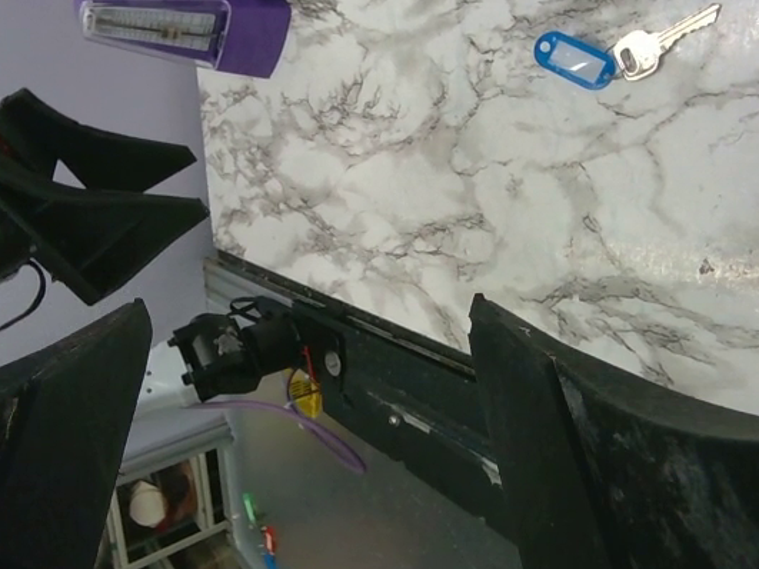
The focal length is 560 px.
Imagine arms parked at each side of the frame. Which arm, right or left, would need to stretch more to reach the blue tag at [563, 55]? left
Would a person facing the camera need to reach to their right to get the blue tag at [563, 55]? no
